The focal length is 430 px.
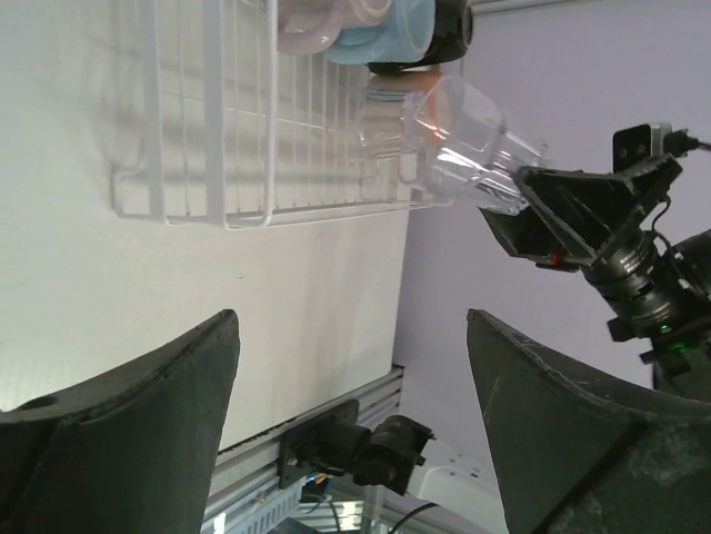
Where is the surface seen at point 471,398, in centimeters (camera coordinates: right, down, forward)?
(21.9, 25.3, 83.6)

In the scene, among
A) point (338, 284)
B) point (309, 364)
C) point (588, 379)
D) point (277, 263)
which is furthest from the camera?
point (338, 284)

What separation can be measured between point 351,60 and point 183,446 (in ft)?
1.311

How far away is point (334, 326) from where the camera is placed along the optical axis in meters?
0.619

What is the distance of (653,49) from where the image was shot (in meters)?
0.714

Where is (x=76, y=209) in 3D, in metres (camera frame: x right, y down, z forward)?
(-0.187, -0.038, 0.283)

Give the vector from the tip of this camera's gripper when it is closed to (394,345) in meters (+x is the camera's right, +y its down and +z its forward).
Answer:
(0.077, 0.143, 0.752)

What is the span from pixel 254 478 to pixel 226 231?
283mm

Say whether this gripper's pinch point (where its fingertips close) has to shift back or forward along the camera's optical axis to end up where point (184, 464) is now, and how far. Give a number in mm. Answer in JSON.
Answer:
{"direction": "back", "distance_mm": 48}

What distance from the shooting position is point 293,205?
496 mm

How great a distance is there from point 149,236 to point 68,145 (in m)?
0.084

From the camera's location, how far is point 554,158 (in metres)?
0.777

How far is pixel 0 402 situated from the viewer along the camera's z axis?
0.841 ft

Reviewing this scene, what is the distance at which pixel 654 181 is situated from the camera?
1.014 feet

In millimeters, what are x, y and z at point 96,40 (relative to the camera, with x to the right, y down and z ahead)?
(-173, -149, 281)

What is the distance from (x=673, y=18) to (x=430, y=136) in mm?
679

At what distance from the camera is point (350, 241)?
0.632 metres

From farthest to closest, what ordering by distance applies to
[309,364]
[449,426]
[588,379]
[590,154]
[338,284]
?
[449,426] → [590,154] → [338,284] → [309,364] → [588,379]

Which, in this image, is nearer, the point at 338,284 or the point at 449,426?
the point at 338,284

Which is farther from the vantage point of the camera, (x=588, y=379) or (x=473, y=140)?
(x=473, y=140)

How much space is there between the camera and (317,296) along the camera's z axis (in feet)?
1.857

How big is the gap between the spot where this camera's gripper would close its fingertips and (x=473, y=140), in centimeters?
21.1

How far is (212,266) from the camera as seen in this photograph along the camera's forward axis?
39.8 centimetres

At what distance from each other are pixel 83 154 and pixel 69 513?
281 millimetres

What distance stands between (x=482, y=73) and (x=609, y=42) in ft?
0.708

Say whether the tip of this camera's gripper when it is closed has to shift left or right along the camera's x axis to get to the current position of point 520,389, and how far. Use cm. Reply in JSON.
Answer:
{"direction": "right", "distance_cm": 4.0}

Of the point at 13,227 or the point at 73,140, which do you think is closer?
the point at 13,227
